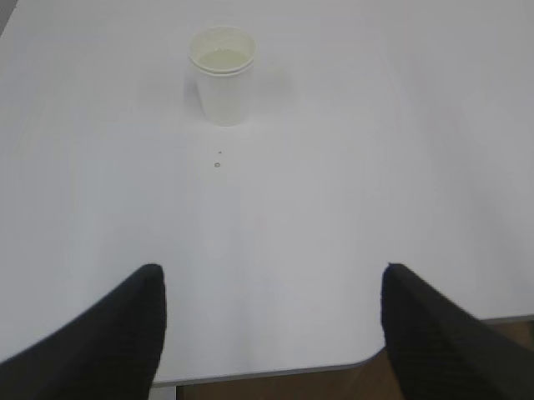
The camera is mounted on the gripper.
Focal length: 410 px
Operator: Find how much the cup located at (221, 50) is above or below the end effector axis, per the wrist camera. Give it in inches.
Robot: up 2.0 inches
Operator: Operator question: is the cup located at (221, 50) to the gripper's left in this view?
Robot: yes
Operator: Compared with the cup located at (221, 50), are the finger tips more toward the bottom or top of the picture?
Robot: bottom
